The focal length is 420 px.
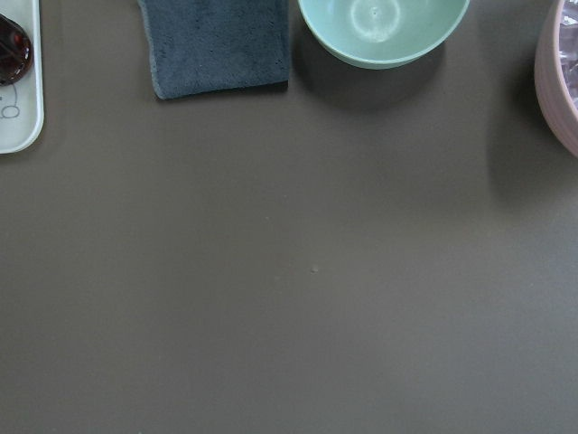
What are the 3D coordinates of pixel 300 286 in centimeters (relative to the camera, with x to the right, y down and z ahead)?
(0.9, 6.3, 37.1)

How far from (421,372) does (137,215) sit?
0.947 ft

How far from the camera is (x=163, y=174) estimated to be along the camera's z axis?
385 millimetres

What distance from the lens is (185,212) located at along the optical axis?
38.2 cm

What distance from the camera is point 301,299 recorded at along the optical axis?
1.217 ft

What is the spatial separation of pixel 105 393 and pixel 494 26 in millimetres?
479

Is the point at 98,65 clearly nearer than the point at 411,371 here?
No

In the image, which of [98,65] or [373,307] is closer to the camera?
[373,307]

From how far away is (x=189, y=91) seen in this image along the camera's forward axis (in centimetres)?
37.6

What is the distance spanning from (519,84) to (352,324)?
253 millimetres

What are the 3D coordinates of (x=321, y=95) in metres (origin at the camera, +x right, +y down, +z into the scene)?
(0.028, -0.108, 0.374)

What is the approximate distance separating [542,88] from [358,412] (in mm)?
296

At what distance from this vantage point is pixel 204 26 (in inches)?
14.82

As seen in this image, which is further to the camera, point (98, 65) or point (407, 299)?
point (98, 65)

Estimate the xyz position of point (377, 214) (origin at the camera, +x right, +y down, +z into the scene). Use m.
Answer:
(0.076, -0.001, 0.367)

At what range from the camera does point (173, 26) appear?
379 mm

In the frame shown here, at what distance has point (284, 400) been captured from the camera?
0.369 metres

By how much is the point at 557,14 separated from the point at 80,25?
0.395 m

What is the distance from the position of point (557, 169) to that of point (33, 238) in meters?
0.475

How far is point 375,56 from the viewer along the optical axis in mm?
351

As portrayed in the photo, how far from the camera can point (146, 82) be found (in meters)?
0.389
